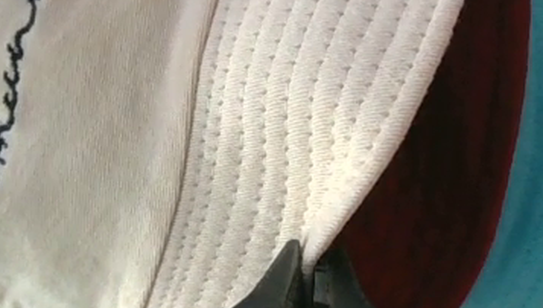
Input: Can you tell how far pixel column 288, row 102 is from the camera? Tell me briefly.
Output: Pixel column 288, row 102 sits about 5.6 in away.
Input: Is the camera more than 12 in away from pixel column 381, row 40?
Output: nope
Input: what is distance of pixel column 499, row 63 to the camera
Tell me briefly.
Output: It's roughly 5.7 in from the lens.
